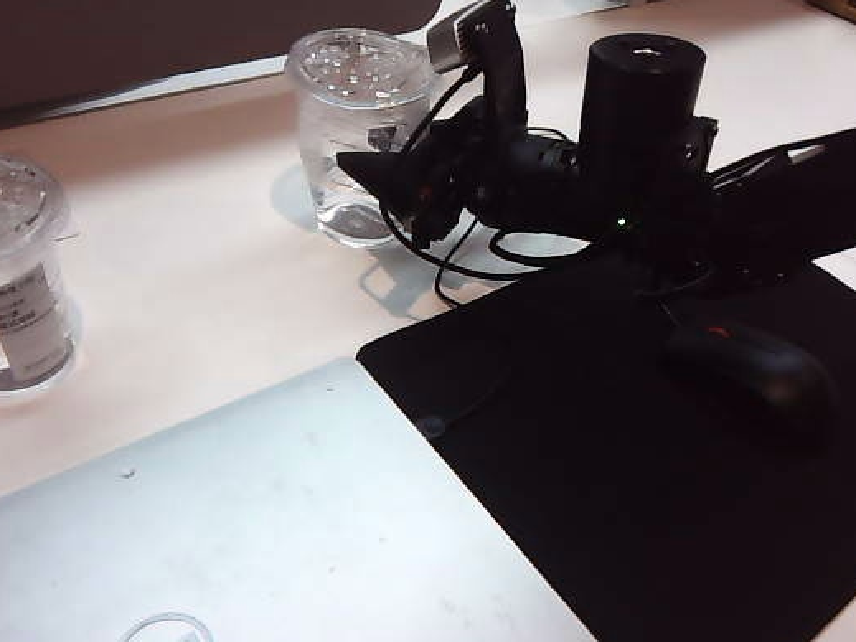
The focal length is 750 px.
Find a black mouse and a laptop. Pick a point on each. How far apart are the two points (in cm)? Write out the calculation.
Black mouse: pixel (771, 383), depth ≈ 45.4 cm
Laptop: pixel (144, 619), depth ≈ 32.6 cm
Gap across the image ≈ 34.3 cm
Depth gap = 45.4 - 32.6 = 12.8 cm
Straight-line distance = sqrt(gap across the image^2 + depth gap^2) = sqrt(34.3^2 + 12.8^2) = 36.6 cm
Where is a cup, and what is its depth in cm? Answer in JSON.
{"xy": [360, 80], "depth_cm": 46.0}
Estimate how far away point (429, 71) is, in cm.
47.5
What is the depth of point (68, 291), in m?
0.481
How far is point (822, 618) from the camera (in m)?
0.383
